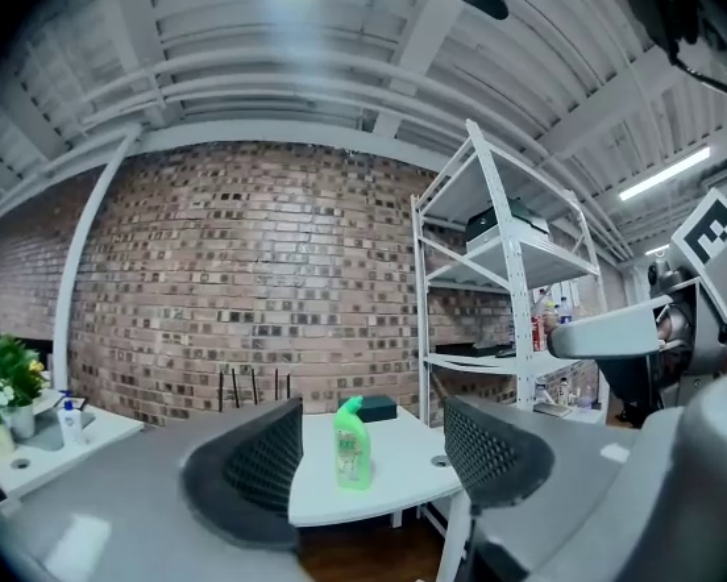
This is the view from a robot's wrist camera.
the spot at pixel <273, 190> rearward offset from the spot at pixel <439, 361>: 23 cm
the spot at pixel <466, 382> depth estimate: 102 cm
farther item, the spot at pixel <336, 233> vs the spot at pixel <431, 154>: the spot at pixel <431, 154>
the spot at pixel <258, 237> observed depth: 94 cm
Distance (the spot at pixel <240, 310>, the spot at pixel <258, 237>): 37 cm
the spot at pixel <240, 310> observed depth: 84 cm
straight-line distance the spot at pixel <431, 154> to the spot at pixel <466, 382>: 172 cm
